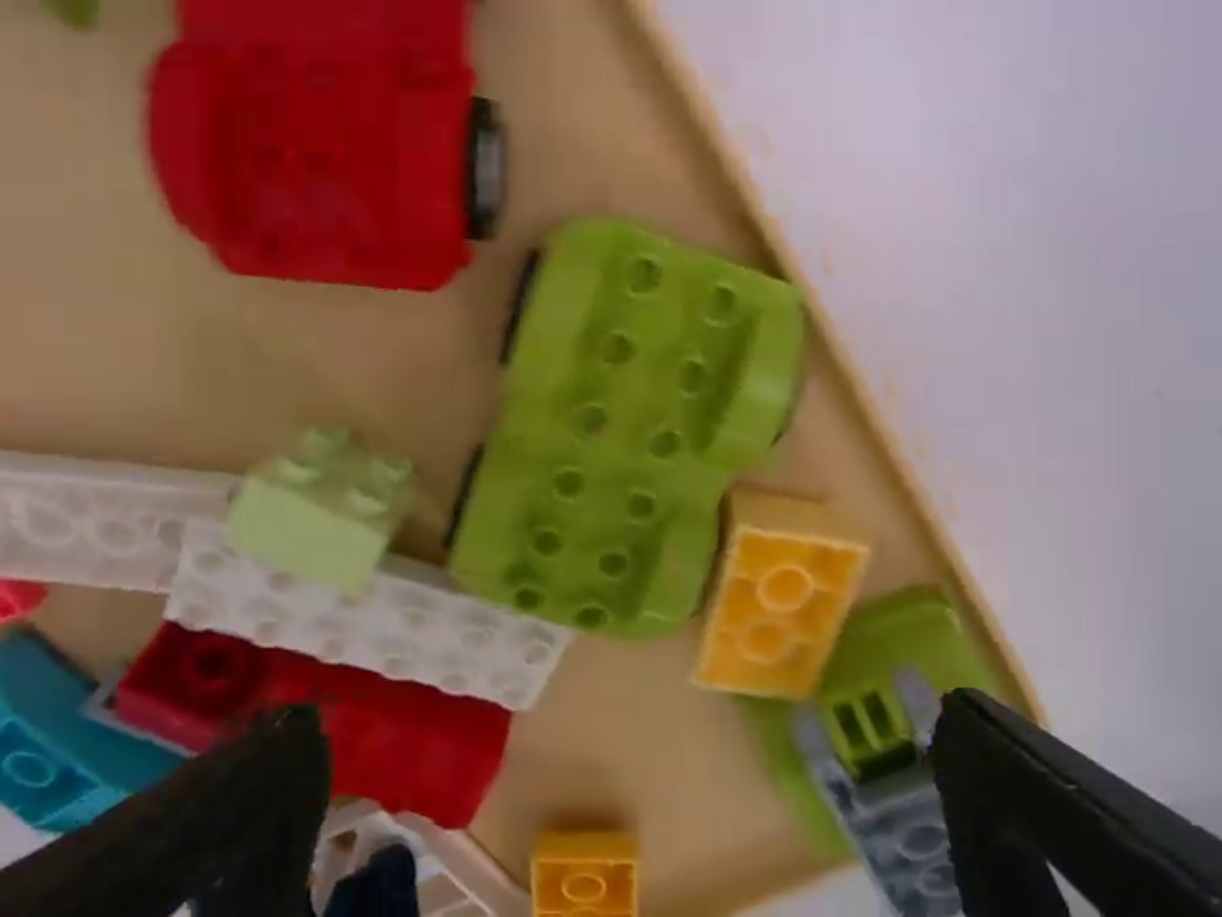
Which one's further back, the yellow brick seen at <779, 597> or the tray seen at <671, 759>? tray
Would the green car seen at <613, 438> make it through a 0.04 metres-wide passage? No.
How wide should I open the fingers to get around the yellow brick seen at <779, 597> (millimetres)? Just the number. 33
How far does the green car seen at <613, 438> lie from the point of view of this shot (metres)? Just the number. 0.160
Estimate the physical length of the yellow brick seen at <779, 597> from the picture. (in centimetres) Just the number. 5.1
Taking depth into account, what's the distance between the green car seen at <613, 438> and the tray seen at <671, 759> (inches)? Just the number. 4.9
